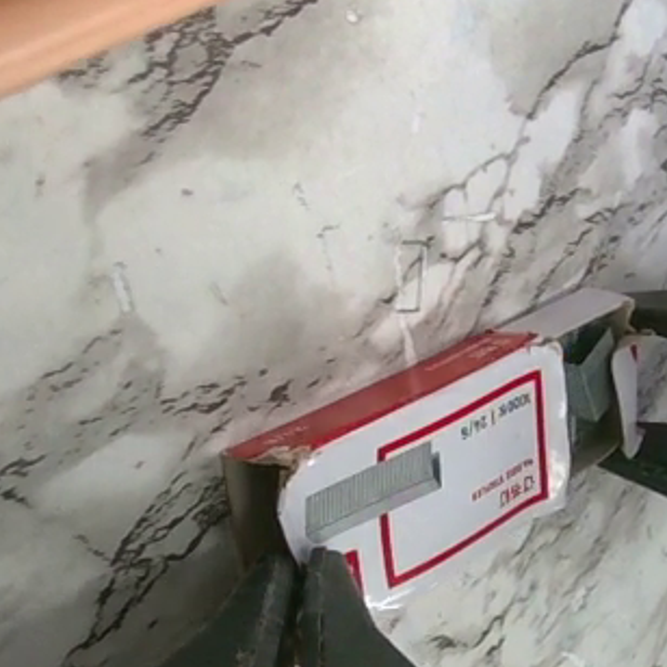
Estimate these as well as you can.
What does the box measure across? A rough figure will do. 38 millimeters
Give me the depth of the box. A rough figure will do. 157 millimeters
